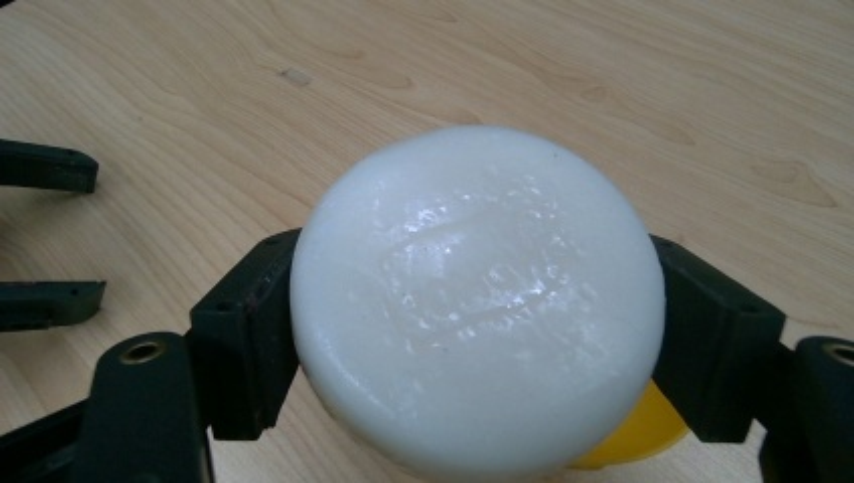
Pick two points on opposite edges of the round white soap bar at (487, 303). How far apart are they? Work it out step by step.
Physical size ≈ 6.3 cm
Edges: (291, 303), (663, 303)
Size in pixels = 663 − 291 = 372 px
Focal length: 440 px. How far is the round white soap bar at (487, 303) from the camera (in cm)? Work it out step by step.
Depth = focal length × physical size ÷ size in pixels = 440 × 6.3 ÷ 372 = 7.5 cm
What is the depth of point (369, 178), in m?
0.081
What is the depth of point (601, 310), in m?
0.070
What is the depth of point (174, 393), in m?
0.056
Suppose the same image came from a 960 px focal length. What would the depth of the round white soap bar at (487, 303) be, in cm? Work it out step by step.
Depth = focal length × physical size ÷ size in pixels = 960 × 6.3 ÷ 372 = 16.3 cm
